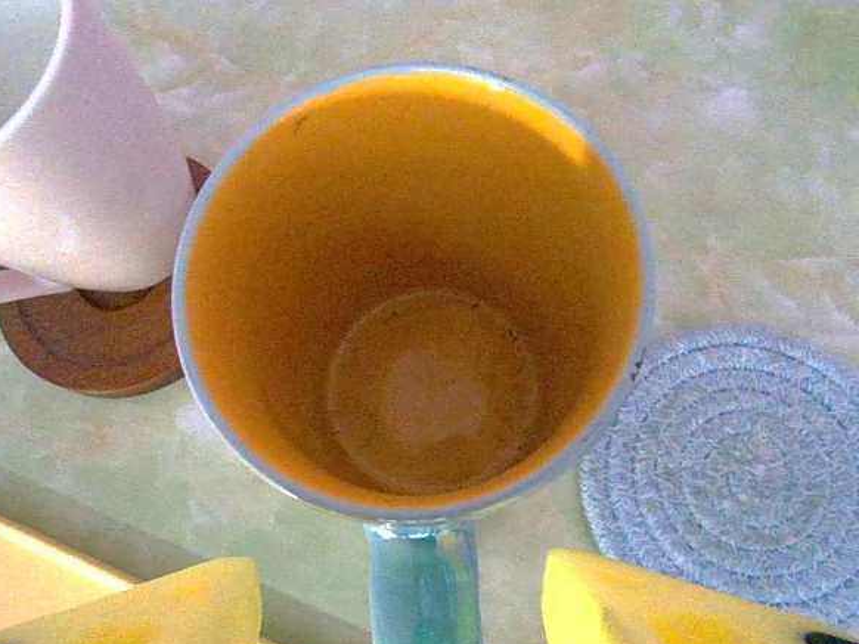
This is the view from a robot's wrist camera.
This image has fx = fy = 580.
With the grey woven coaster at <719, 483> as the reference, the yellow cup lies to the left in the picture.
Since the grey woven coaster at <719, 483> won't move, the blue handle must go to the right in the image to meet it.
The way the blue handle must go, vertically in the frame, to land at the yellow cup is up.
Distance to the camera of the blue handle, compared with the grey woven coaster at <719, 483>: closer.
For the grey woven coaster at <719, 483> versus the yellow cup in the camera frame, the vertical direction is down.
